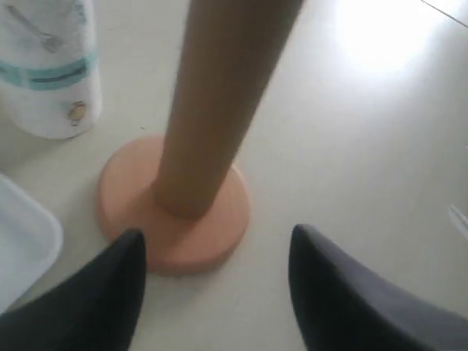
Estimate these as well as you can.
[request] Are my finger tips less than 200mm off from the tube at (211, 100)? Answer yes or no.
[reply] yes
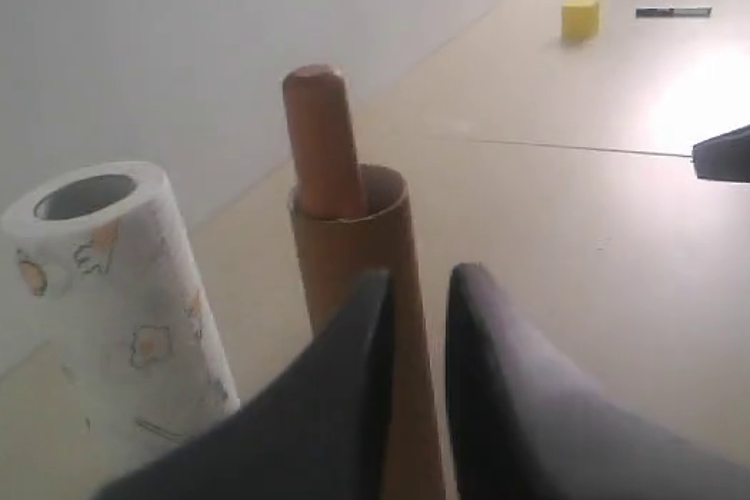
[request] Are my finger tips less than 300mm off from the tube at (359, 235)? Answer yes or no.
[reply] yes
